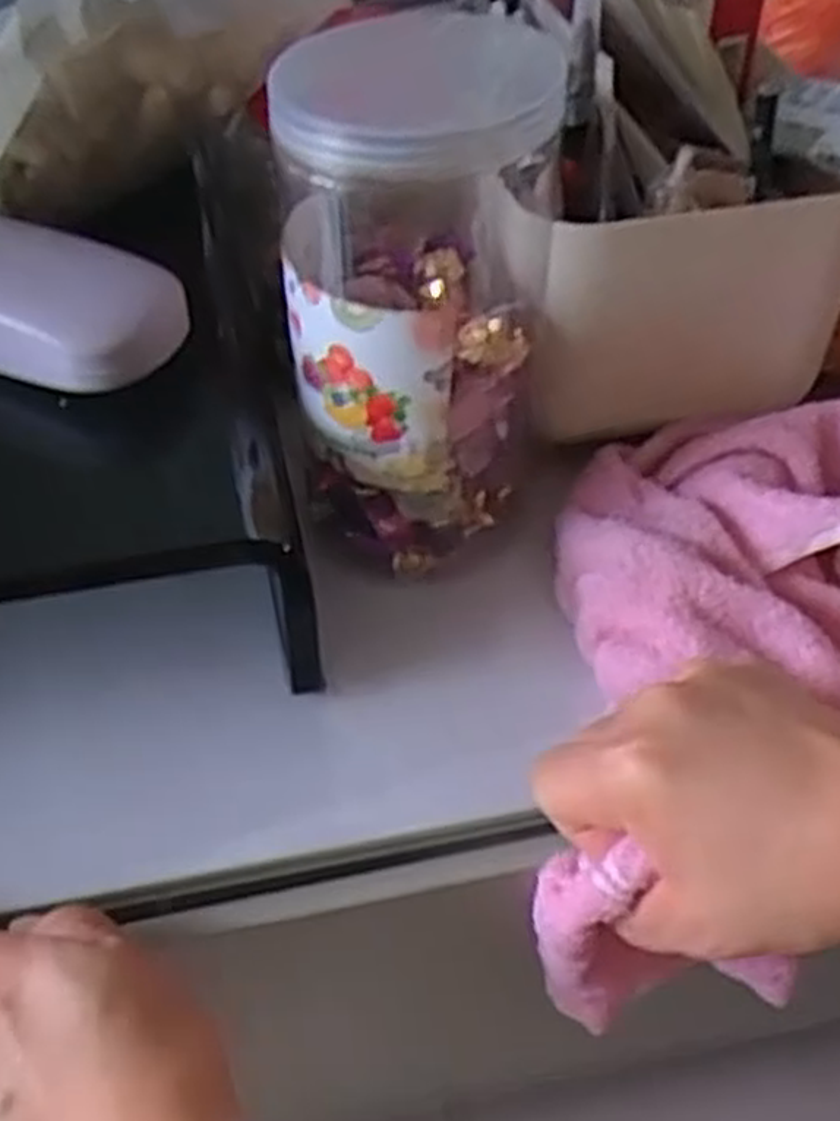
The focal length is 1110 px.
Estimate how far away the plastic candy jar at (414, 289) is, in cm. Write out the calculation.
Edge pixels: (418, 7), (414, 572)
Physical span ≈ 21.6 cm
Span in pixels = √((418 - 414)² + (572 - 7)²) = 565 px
Distance from the camera = focal length × physical span / span in pixels = 1110 × 21.6 / 565 = 42.4 cm
